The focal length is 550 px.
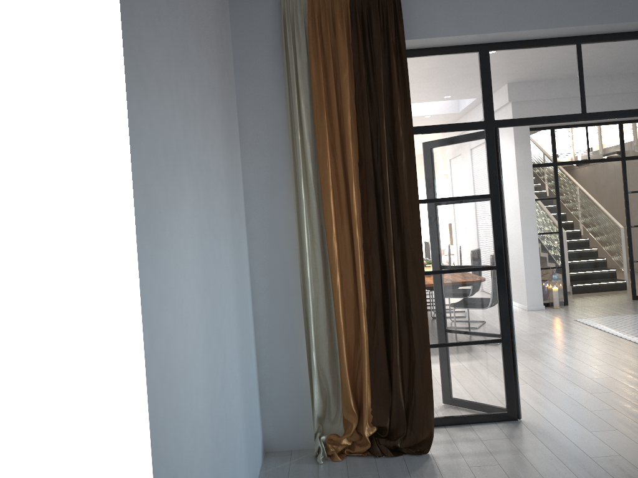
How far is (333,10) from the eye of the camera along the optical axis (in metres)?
3.70

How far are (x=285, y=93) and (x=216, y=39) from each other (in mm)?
735

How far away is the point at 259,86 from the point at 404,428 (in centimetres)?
244

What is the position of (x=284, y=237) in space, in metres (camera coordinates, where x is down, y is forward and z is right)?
(0.09, 3.73, -0.23)

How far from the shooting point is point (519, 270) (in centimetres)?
831

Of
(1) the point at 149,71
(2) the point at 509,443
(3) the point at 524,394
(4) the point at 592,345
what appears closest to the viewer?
(1) the point at 149,71

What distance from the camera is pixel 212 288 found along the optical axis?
2462mm

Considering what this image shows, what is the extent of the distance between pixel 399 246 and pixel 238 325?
1192 millimetres

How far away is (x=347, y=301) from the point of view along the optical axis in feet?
12.0

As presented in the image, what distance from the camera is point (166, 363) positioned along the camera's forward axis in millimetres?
1680

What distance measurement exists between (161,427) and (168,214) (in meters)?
0.67

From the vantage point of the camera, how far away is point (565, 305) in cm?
830

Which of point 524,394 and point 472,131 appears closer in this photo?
point 472,131

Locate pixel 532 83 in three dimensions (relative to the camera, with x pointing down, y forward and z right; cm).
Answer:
(-101, 394, 152)

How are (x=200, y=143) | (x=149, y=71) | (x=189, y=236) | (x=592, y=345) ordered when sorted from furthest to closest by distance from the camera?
(x=592, y=345) → (x=200, y=143) → (x=189, y=236) → (x=149, y=71)

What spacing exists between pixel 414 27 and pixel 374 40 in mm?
328

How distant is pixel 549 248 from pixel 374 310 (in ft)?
18.4

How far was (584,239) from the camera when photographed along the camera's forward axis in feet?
34.2

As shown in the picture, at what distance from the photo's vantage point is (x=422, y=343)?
138 inches

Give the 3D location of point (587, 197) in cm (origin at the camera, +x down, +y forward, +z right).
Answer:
(-51, 1043, 507)

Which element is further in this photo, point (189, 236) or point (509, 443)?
point (509, 443)

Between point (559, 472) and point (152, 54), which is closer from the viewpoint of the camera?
point (152, 54)

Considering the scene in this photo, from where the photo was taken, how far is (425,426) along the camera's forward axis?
3.49 m
